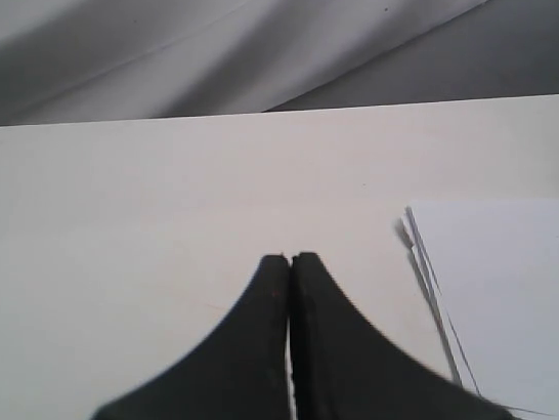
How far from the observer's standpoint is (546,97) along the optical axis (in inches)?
26.99

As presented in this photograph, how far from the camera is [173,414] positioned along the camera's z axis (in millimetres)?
57

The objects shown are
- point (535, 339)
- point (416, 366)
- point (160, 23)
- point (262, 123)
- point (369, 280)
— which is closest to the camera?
point (416, 366)

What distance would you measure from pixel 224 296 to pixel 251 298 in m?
0.317

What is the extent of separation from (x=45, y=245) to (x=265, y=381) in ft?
1.537

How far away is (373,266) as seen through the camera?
1.384 ft

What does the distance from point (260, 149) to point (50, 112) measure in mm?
487

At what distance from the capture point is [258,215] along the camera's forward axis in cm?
49.5

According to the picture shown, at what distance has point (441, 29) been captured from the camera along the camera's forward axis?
929 millimetres

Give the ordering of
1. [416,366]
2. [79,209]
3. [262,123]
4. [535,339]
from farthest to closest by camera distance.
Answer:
[262,123], [79,209], [535,339], [416,366]

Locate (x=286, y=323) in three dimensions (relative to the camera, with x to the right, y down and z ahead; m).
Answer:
(0.001, 0.020, 0.093)

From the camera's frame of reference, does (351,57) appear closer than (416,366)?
No

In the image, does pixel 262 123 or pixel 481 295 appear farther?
pixel 262 123

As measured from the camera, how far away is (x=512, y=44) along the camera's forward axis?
95.8 cm

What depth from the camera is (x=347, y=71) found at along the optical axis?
0.954 meters

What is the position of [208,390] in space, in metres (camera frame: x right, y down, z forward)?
(-0.009, 0.022, 0.064)

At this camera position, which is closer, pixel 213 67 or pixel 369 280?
pixel 369 280

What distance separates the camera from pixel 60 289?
42.8cm

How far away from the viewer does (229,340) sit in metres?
0.080

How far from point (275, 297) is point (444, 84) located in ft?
3.258

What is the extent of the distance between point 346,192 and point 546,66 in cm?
71.0

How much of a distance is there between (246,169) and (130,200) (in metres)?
0.130

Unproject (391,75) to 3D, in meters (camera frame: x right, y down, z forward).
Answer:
(0.219, -0.263, 0.970)
